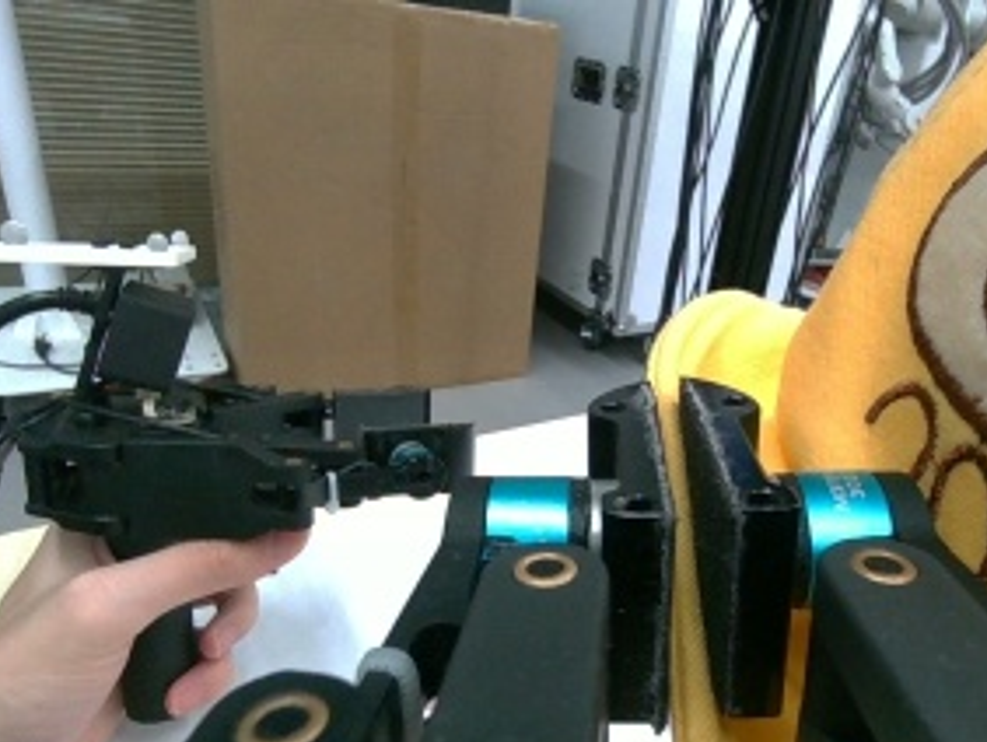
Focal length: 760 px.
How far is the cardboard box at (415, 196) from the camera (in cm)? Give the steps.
Actual span: about 72.3 cm
Edges: (215, 196), (540, 196)
Span in pixels = 540 - 215 = 325 px
Depth = focal length * actual span / span in pixels = 760 * 72.3 / 325 = 169.1 cm
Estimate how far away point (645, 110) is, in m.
1.88
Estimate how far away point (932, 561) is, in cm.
7.2
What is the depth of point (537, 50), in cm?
169.8
